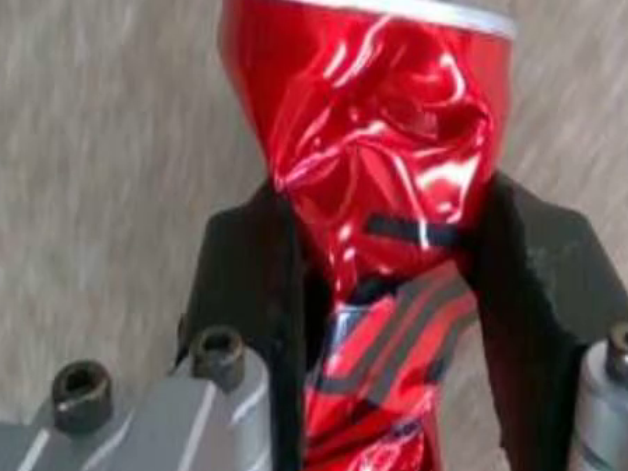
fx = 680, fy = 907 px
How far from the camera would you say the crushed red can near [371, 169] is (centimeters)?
In this image, the depth of the crushed red can near [371, 169] is roughly 11.5 cm.
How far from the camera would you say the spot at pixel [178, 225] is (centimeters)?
In this image, the depth of the spot at pixel [178, 225] is roughly 17.6 cm.
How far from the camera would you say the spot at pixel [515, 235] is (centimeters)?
In this image, the depth of the spot at pixel [515, 235] is roughly 10.9 cm.
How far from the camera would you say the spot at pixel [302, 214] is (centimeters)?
In this image, the depth of the spot at pixel [302, 214] is roughly 11.7 cm.
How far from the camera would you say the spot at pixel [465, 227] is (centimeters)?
In this image, the depth of the spot at pixel [465, 227] is roughly 12.0 cm.
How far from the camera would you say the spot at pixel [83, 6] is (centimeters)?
In this image, the depth of the spot at pixel [83, 6] is roughly 18.0 cm.
